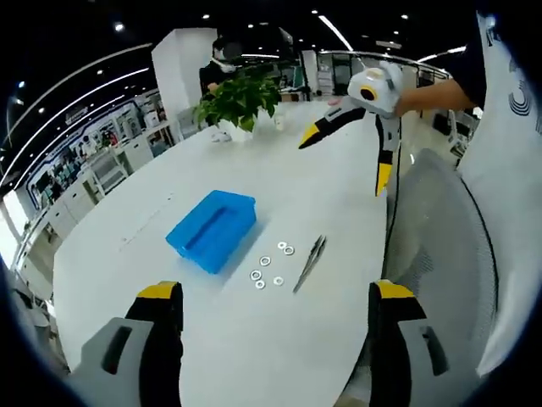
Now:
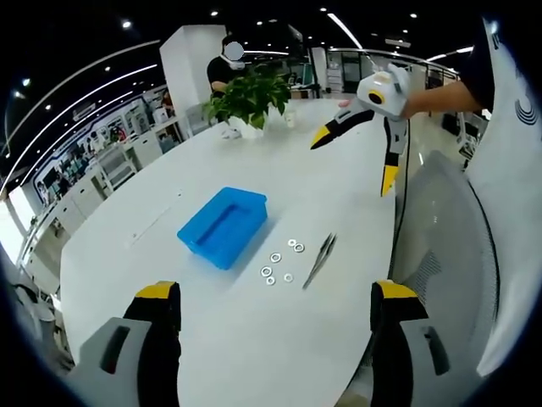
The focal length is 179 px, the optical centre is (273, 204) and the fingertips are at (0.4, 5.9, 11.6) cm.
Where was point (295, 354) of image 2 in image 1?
[286, 359]
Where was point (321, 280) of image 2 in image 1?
[311, 283]
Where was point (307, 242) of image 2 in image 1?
[297, 245]
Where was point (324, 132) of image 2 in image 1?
[314, 131]
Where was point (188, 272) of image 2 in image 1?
[178, 275]
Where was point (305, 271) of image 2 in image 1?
[295, 274]
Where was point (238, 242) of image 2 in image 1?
[227, 245]
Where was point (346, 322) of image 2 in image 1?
[339, 326]
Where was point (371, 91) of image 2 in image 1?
[363, 87]
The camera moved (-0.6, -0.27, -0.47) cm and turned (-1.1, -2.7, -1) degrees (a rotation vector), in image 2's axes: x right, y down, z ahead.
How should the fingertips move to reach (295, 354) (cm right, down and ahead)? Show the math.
In image 1: (286, 359)
Lens distortion: too large to triangulate
Depth by eye ≈ 18.0 cm
Right of the camera ≈ 2.9 cm
Down from the camera ≈ 20.6 cm
Offset = (right, down, depth) - fingertips = (2.9, 20.6, 18.0) - (0.4, 5.9, 11.6) = (2.5, 14.7, 6.4) cm
Between the fingers? no
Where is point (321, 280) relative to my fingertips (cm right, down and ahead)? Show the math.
In image 1: (311, 283)
Lens distortion: small
Without the rotation = (311, 283) rotated by (1.1, 2.7, 1) degrees = (318, 280)
Parallax in x = 318 - 321 = -3 px, too small to triangulate
Depth by eye ≈ 26.4 cm
Right of the camera ≈ 7.7 cm
Down from the camera ≈ 12.4 cm
Offset = (right, down, depth) - fingertips = (7.7, 12.4, 26.4) - (0.4, 5.9, 11.6) = (7.3, 6.5, 14.8) cm
Between the fingers? no
